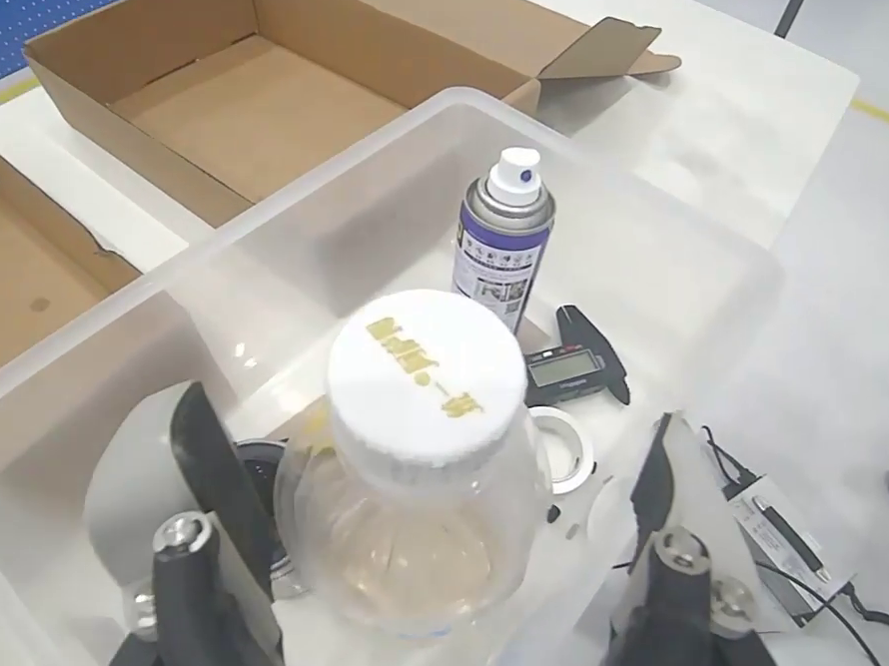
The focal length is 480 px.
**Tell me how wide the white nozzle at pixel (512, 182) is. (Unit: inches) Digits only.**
0.8

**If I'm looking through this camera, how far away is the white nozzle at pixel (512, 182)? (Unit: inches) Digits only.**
8.0

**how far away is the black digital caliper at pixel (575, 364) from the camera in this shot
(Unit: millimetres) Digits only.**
276

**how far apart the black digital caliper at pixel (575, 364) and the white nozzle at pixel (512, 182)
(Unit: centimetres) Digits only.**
11.4

